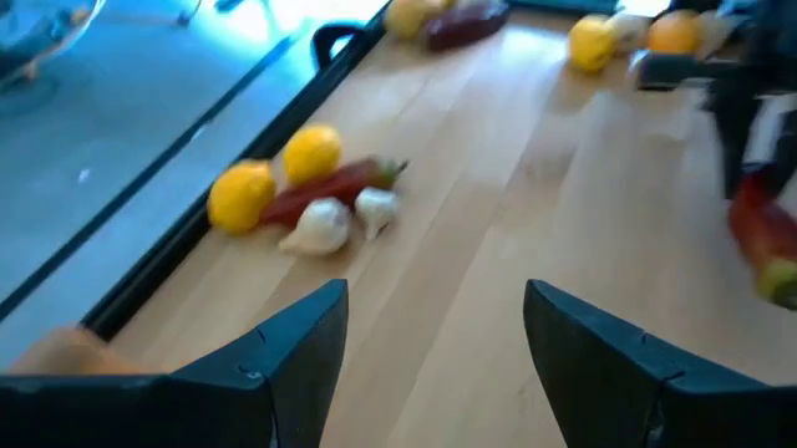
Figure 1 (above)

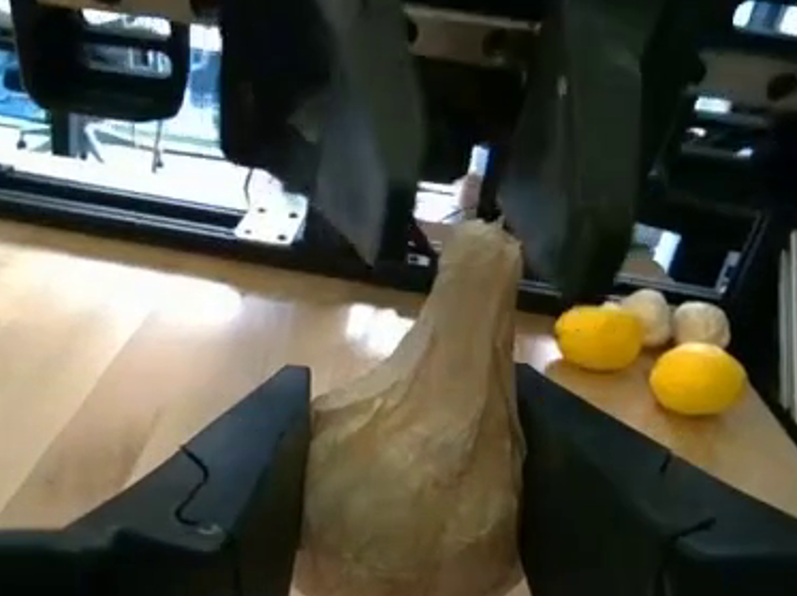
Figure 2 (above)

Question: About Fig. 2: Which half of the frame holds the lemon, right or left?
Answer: right

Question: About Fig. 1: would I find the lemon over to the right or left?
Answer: left

